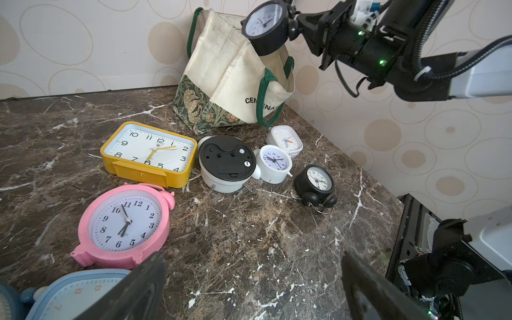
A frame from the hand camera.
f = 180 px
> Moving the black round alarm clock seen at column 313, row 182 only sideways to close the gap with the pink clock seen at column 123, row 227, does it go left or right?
left
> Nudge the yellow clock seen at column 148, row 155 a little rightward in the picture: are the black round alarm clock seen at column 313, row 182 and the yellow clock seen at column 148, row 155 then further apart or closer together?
closer together
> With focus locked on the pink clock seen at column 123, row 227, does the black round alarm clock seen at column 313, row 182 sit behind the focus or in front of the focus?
behind the focus
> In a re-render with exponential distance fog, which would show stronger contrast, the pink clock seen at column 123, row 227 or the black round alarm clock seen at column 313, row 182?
the pink clock
